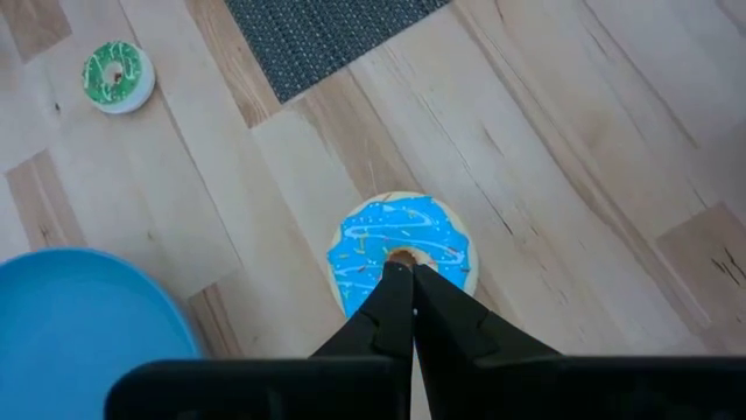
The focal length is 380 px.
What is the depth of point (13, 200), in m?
0.272
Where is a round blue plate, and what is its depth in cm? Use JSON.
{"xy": [91, 322], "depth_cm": 24.1}
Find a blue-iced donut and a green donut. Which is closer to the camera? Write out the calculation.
Blue-iced donut: pixel (400, 222), depth ≈ 20.3 cm
Green donut: pixel (112, 70), depth ≈ 25.7 cm
Depths: 20.3 < 25.7
Closer: blue-iced donut
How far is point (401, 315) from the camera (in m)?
0.073
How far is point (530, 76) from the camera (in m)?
0.235
